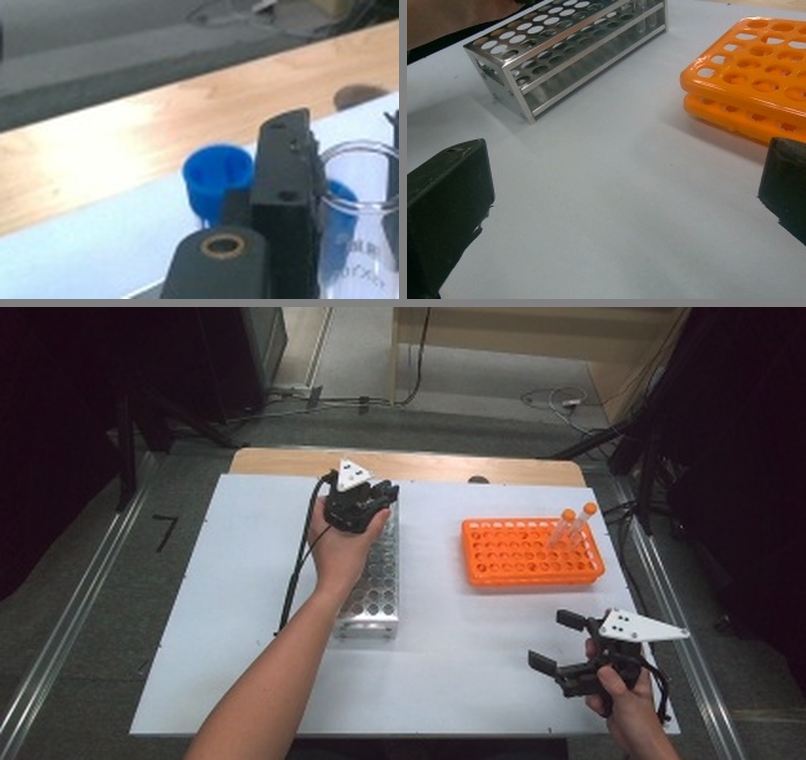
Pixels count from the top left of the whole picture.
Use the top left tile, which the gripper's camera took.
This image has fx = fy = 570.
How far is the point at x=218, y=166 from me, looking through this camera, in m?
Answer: 0.124 meters
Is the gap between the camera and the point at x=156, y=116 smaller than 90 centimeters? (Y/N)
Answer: Y
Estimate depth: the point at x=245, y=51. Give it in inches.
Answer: 66.7 inches
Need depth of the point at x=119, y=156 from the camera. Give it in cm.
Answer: 34.8 centimeters
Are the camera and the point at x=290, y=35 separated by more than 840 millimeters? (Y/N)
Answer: Y
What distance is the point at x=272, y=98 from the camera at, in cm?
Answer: 39.3 centimeters
